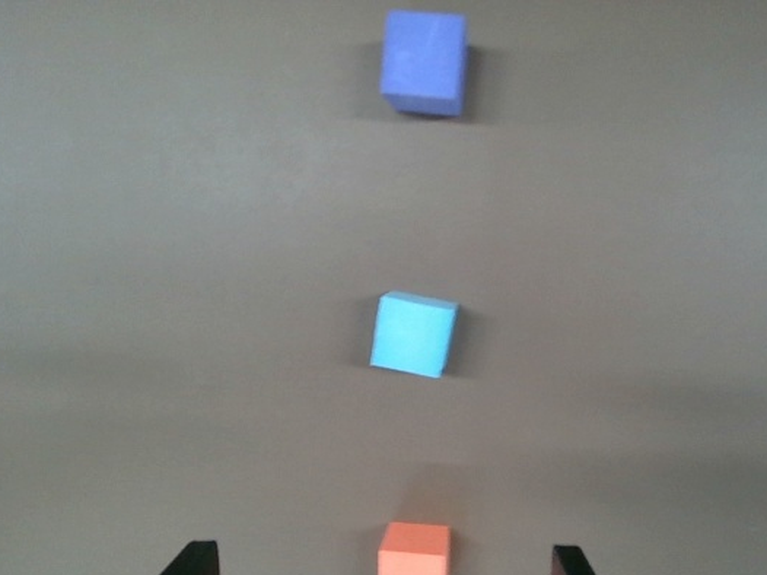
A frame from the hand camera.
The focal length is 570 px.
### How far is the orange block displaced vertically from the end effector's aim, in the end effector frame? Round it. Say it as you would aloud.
down: seven inches

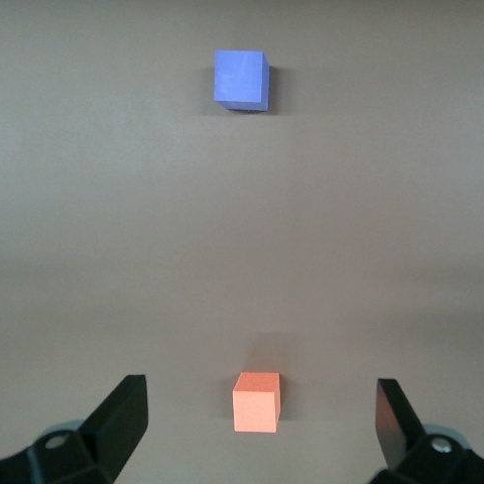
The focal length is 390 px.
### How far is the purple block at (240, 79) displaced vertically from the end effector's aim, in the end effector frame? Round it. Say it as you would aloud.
up: nine inches

